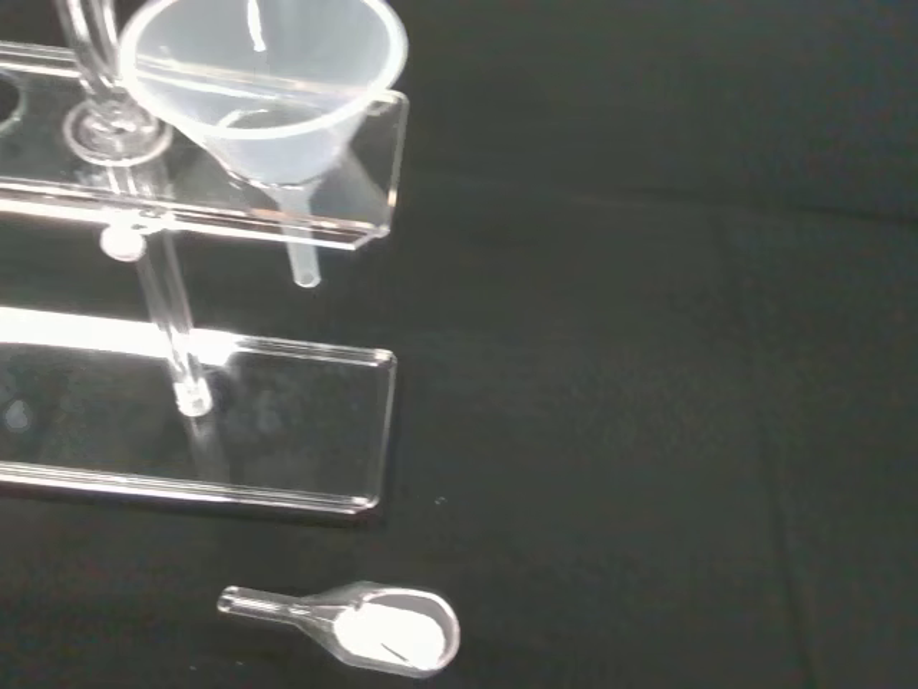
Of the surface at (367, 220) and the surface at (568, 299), the surface at (568, 299) is lower.
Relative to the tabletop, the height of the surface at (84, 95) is 18.4 cm.
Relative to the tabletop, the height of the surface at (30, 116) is 18.0 cm.
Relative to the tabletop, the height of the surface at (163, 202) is 17.9 cm.
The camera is 39.8 cm above the tabletop.
